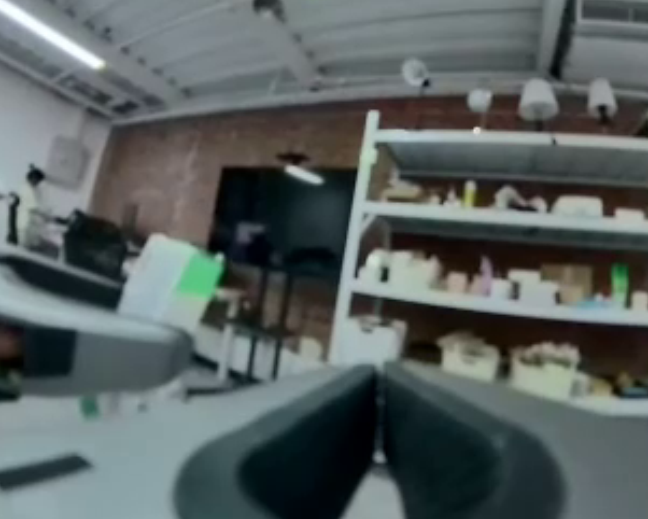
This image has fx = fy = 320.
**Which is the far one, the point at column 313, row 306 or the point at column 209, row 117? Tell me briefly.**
My answer is the point at column 209, row 117.

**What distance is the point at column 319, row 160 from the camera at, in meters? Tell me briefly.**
Maybe 2.67 m.

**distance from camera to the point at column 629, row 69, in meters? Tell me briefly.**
About 1.29 m from the camera.

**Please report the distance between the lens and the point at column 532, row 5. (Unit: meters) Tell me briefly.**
Roughly 1.41 m.

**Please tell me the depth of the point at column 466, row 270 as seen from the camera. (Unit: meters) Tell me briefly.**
It's 2.00 m away.

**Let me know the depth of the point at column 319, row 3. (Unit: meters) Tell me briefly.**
It's roughly 1.90 m from the lens.

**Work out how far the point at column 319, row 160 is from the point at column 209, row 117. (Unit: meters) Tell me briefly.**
About 1.67 m apart.

